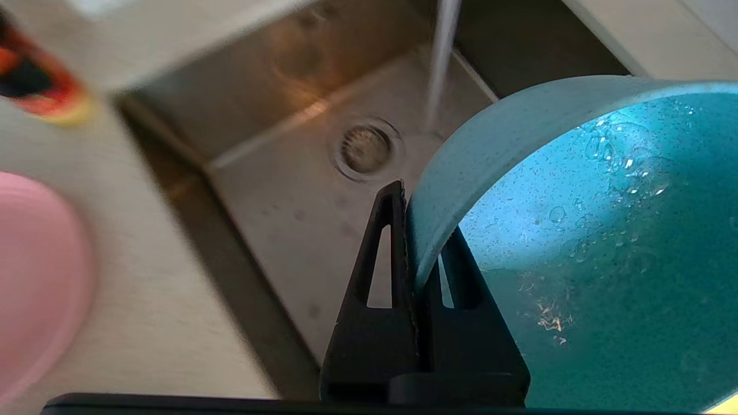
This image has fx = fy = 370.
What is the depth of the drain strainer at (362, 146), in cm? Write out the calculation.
Real span ~ 9.5 cm
Edge pixels: (342, 134), (392, 165)
Apparent span = sqrt((392 - 342)**2 + (165 - 134)**2) = 59 px
Depth = focal length * real span / apparent span = 370 * 9.5 / 59 = 59.6 cm
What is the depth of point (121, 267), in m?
0.336
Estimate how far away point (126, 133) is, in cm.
37.2
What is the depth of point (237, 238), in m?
0.522
